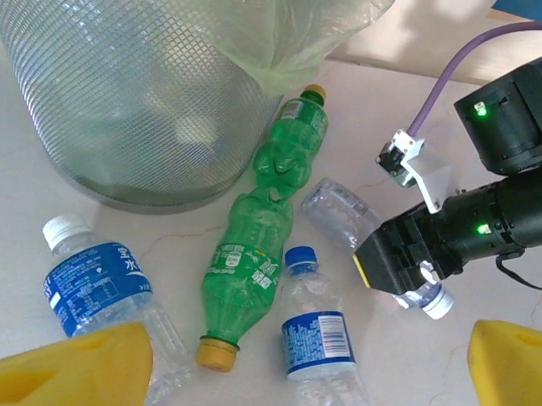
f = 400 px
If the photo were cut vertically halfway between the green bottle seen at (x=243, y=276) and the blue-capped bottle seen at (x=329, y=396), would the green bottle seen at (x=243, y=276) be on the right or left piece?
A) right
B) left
B
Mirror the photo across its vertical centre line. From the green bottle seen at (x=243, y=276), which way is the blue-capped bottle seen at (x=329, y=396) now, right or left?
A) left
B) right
A
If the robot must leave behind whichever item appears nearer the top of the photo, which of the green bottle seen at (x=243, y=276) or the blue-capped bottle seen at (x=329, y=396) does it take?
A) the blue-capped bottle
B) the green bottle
A
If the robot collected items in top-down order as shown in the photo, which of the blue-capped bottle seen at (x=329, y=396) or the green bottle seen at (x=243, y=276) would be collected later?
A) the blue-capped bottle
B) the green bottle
A
